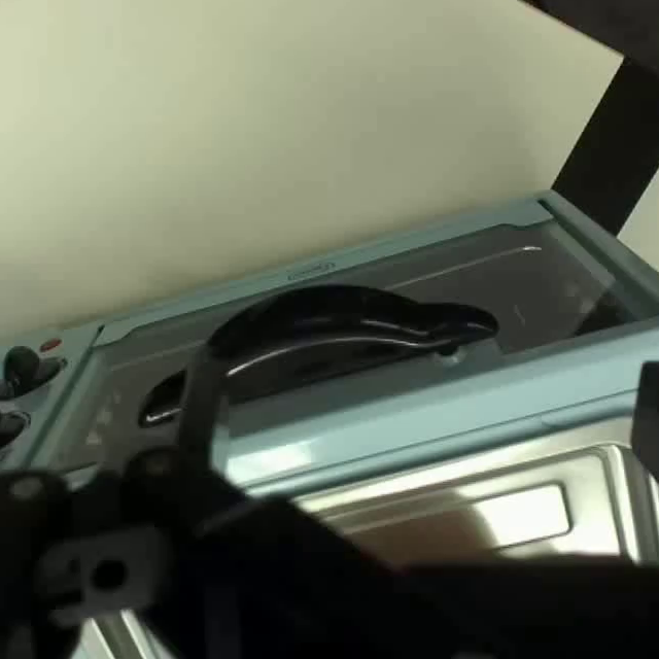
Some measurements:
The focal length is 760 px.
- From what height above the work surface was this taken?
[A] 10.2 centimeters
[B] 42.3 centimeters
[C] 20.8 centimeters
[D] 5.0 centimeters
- B
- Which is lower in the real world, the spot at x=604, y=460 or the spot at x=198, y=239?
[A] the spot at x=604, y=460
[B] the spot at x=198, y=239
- B
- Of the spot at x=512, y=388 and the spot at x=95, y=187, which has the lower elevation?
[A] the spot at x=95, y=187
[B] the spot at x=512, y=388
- A
